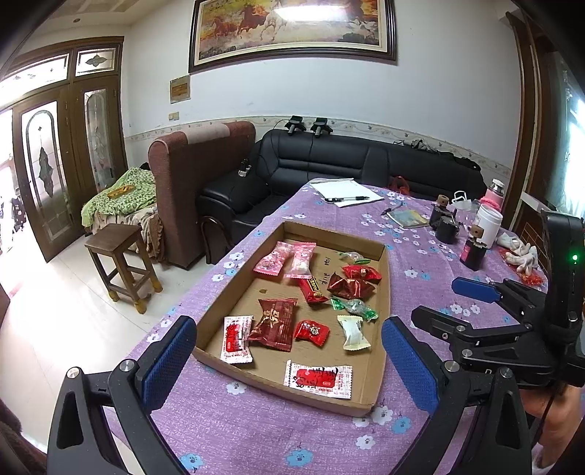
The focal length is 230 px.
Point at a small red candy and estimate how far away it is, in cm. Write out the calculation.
Position in the image: (312, 331)
Endpoints: (296, 327), (328, 337)
Size in the image = sqrt((328 - 296)**2 + (337 - 327)**2) = 34 px
Physical size ~ 4.0 cm
Distance from the camera = focal length * physical size / size in the image = 230 * 4.0 / 34 = 27.1 cm
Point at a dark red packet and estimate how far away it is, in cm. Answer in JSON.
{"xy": [275, 322], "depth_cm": 26.0}
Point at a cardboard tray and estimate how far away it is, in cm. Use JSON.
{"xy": [384, 292], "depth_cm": 30.2}
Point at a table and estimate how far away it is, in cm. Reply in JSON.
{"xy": [256, 431], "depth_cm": 16.3}
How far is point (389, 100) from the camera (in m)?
1.30
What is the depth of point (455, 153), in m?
1.30
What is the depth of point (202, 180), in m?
1.33
